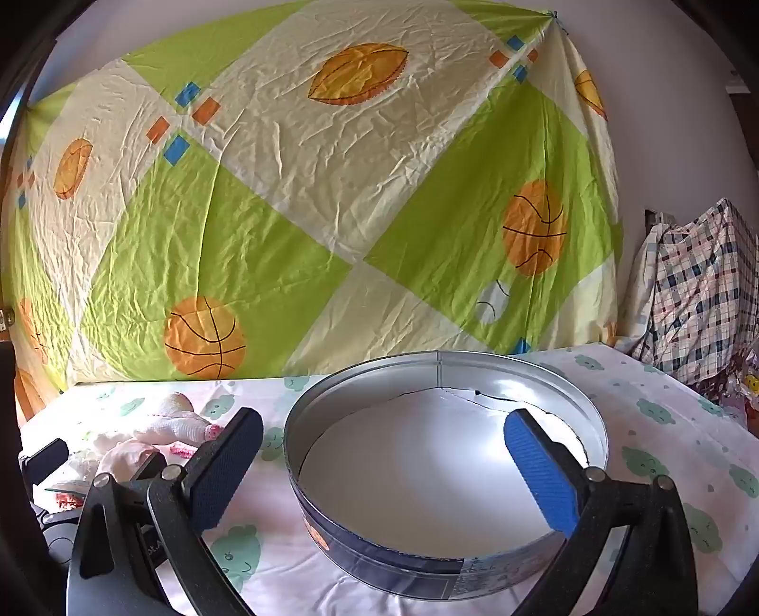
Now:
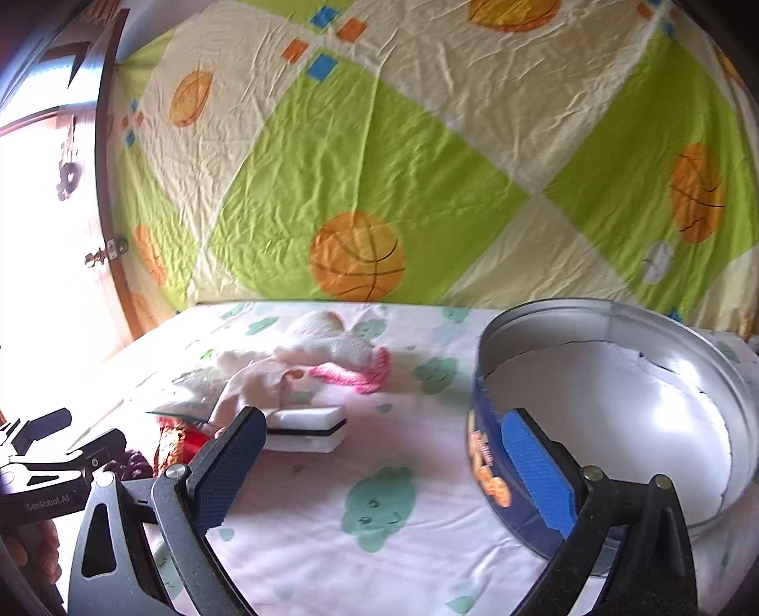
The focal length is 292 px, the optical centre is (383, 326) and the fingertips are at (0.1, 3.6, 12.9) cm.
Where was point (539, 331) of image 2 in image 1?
[365, 392]
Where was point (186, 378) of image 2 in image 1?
[69, 459]
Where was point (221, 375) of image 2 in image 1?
[96, 455]
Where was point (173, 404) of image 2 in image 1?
[64, 482]
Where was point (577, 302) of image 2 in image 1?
[400, 358]
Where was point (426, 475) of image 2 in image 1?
[268, 530]
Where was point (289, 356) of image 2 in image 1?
[144, 437]
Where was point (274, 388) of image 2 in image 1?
[136, 465]
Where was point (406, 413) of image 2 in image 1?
[249, 479]
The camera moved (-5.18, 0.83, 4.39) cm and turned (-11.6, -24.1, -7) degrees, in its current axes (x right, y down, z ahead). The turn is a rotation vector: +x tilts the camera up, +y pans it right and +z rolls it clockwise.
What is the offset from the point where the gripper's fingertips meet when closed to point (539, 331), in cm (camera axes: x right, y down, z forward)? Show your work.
In image 1: (365, 392)
Lens distortion: too large to triangulate
Estimated depth ≈ 28.1 cm
Right of the camera ≈ 16.7 cm
Down from the camera ≈ 0.6 cm
Offset = (right, down, depth) - fingertips = (16.7, 0.6, 28.1) - (0.1, 3.6, 12.9) = (16.6, -3.0, 15.2) cm
Would the fingertips close on that exact spot? no
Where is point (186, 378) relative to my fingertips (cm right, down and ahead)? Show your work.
In image 1: (69, 459)
Lens distortion: too large to triangulate
Estimated depth ≈ 21.3 cm
Right of the camera ≈ -17.5 cm
Down from the camera ≈ 4.7 cm
Offset = (right, down, depth) - fingertips = (-17.5, 4.7, 21.3) - (0.1, 3.6, 12.9) = (-17.6, 1.1, 8.4) cm
Would the fingertips close on that exact spot? no
